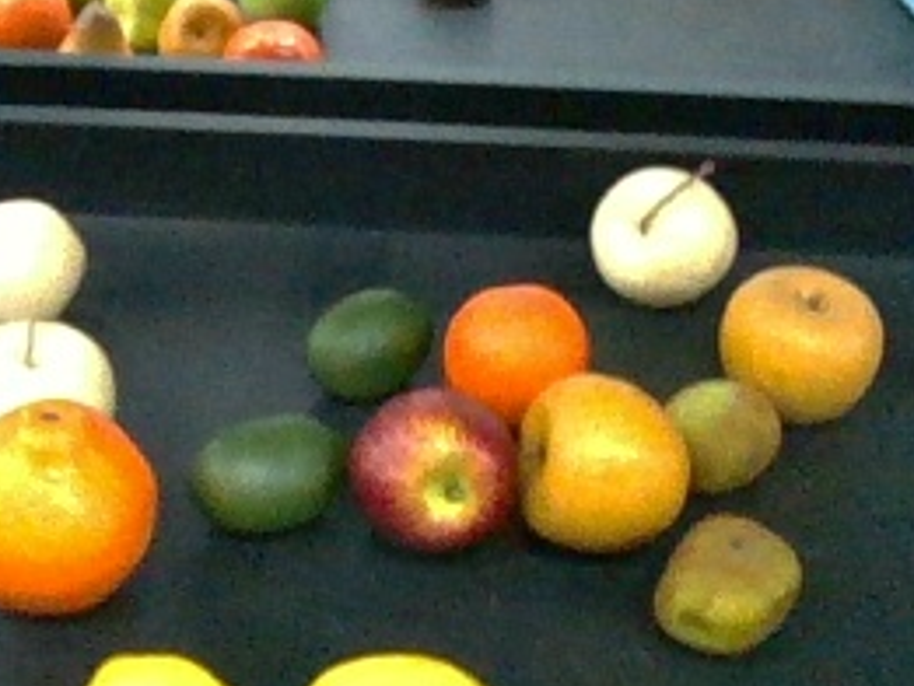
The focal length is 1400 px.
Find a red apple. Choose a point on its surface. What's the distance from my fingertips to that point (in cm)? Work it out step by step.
Where the fingertips would meet: at (390, 603), depth ≈ 10.0 cm
Red apple: at (432, 456), depth ≈ 66.1 cm
Ahead = object depth − fingertip depth = 66.1 − 10.0 = 56.1 cm
Right of the fingertips ≈ 6.4 cm
Down from the fingertips ≈ 5.6 cm
Total distance = √(ahead² + right² + down²) = √(56.1² + 6.4² + 5.6²) = 56.7 cm
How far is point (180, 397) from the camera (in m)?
0.809
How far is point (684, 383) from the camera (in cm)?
82.7
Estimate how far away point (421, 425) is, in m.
0.671
